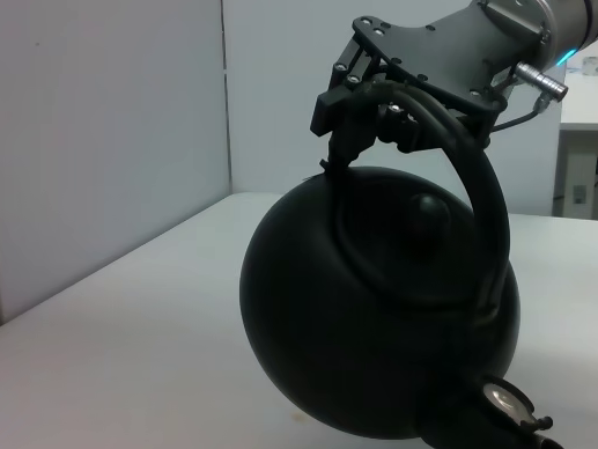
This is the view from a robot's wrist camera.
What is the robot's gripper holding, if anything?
A black kettle's handle
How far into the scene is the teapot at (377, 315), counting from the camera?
282 millimetres.
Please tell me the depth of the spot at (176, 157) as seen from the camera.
788 millimetres.
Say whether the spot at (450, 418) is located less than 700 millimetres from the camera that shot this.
Yes.
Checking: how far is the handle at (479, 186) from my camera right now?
271 millimetres.
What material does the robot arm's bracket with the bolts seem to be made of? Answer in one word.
Metal
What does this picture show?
A robot arm is gripping a round black kettle by its handle above a white surface, with pale panels behind it.
